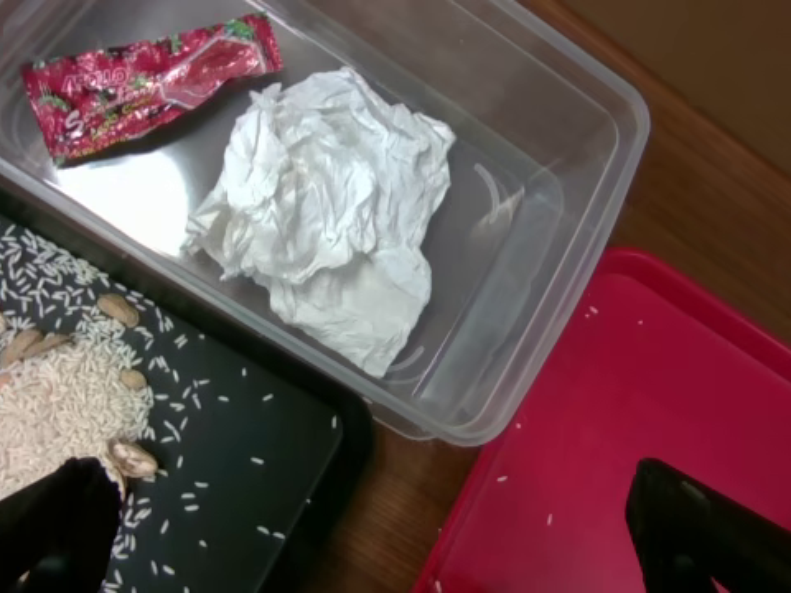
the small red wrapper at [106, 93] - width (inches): 2
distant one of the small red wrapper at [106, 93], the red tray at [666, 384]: red tray
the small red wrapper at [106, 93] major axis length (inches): 5
